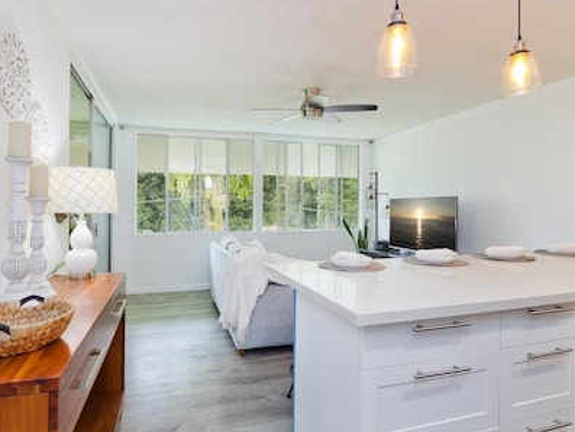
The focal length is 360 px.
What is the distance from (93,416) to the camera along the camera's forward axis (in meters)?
2.00

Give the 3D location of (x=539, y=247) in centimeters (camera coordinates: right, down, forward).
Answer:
(239, 29, 351)

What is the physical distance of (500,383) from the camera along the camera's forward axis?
1.38 m

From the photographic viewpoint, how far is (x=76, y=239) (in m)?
1.96

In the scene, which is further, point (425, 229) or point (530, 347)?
point (425, 229)

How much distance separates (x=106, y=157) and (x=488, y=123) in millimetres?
4584

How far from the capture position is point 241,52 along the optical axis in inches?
104

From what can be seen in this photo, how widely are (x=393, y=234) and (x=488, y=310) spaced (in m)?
4.19

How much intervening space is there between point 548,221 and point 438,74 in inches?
67.6

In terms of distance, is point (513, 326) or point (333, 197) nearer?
point (513, 326)

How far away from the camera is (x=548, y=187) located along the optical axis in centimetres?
342

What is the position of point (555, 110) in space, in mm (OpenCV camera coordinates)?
(2433, -960, 3342)

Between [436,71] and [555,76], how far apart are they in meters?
1.07

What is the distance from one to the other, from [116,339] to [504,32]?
3124 millimetres

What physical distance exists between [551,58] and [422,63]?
948 millimetres

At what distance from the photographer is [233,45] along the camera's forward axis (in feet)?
8.26

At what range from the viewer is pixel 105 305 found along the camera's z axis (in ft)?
4.89

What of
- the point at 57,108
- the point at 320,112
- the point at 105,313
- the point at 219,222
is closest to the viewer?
the point at 105,313

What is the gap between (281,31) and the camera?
2.32 metres

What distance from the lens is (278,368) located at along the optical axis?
2.75 metres

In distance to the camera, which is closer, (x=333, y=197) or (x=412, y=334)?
(x=412, y=334)

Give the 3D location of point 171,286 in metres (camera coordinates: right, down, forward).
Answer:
(-1.67, 1.00, 5.19)

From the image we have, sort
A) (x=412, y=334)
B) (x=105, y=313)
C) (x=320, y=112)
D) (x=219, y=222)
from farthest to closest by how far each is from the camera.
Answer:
(x=219, y=222)
(x=320, y=112)
(x=105, y=313)
(x=412, y=334)
